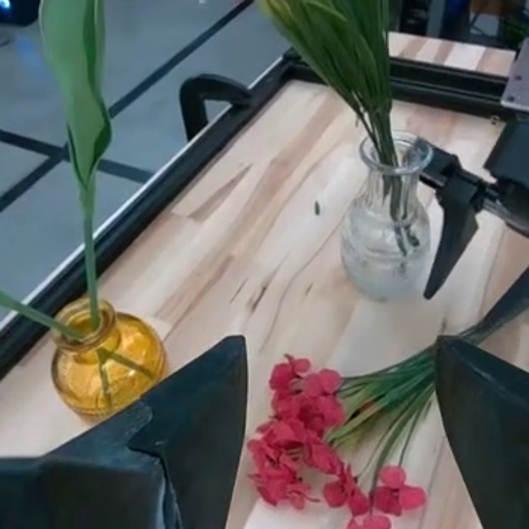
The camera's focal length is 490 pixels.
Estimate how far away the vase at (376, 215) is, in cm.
38.1
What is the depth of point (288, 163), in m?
0.554
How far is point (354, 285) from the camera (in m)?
0.423
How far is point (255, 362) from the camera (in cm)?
38.7
